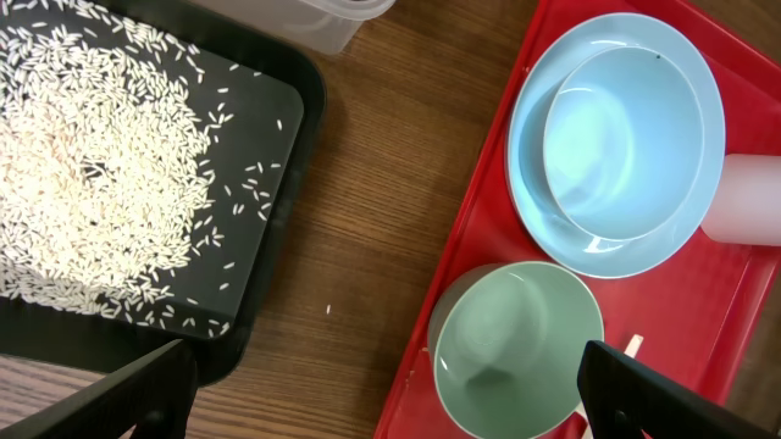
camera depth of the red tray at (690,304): 33.7 cm
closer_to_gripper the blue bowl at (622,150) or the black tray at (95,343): The black tray
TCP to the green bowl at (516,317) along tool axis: 16.1 cm
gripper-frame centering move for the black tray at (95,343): 15.9 cm left, then 8.1 cm down
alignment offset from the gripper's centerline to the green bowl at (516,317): 9.3 cm right, then 12.1 cm down
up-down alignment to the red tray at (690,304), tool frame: 14.1 cm down
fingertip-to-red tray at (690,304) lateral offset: 25.8 cm right
